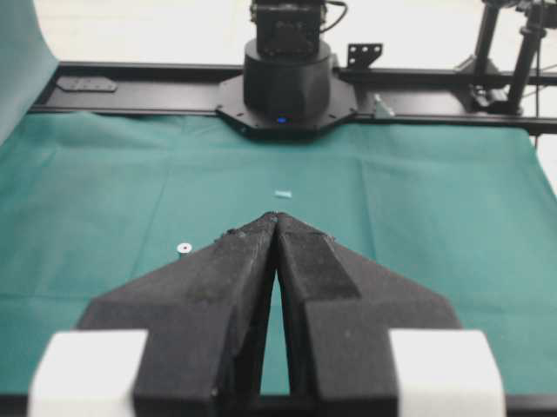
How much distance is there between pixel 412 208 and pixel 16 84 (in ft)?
1.676

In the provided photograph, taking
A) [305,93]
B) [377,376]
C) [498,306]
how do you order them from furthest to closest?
1. [305,93]
2. [498,306]
3. [377,376]

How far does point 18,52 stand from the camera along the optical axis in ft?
2.336

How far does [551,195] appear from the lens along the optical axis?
24.63 inches

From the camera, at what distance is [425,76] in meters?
0.867

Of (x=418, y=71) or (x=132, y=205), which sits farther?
(x=418, y=71)

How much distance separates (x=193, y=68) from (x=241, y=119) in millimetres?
188

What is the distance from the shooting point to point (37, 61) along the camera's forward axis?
2.487 ft

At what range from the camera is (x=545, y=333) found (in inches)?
18.23

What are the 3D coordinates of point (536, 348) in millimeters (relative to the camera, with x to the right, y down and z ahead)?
(219, 118, 450)

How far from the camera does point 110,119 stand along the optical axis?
0.725m

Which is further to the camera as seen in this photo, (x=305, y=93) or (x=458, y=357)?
(x=305, y=93)

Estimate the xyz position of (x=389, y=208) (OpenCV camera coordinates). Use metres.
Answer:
(0.129, 0.003, 0.592)

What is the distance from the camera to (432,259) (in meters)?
0.531

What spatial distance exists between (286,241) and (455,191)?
563 mm

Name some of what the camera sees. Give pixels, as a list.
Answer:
- shaft [184, 248]

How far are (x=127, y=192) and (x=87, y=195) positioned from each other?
0.042 meters

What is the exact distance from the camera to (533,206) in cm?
60.8
